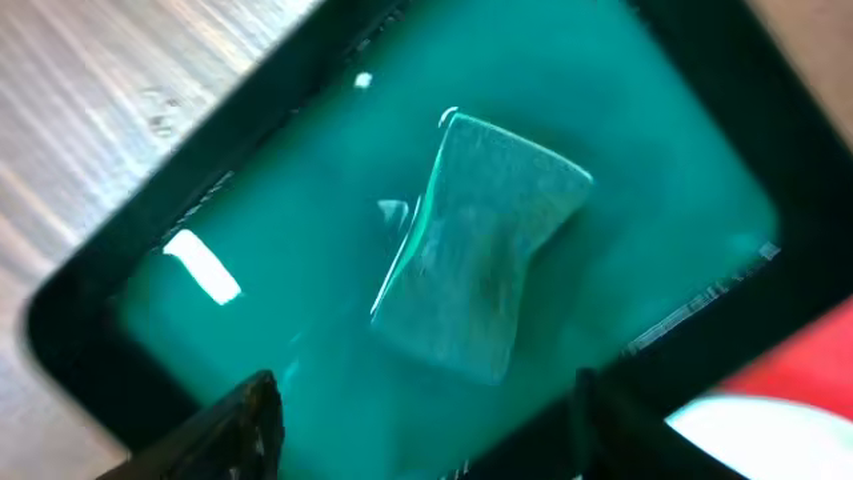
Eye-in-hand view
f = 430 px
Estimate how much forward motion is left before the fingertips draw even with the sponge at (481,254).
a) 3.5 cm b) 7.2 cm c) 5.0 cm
b)

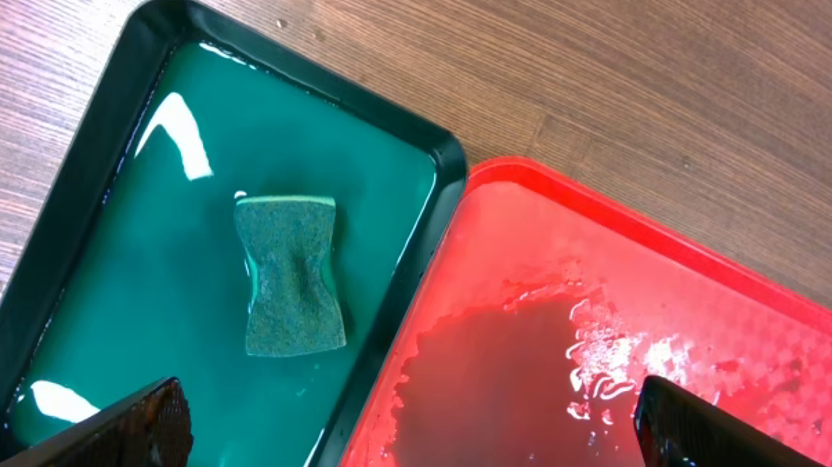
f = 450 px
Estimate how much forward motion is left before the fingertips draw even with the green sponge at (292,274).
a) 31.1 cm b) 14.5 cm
b)

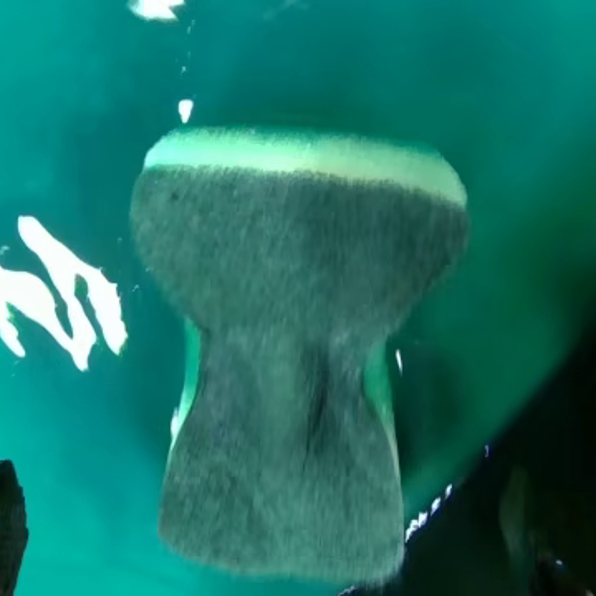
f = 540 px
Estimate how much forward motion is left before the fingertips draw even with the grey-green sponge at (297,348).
1.0 cm

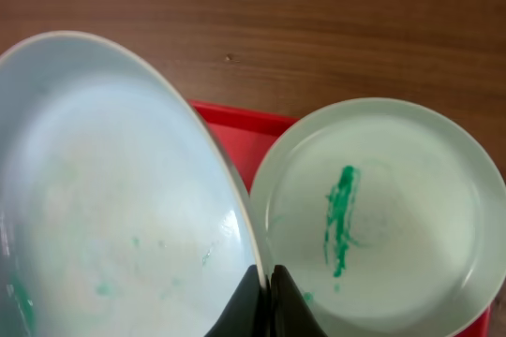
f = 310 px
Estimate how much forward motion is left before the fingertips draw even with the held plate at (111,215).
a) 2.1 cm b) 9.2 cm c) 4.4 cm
c)

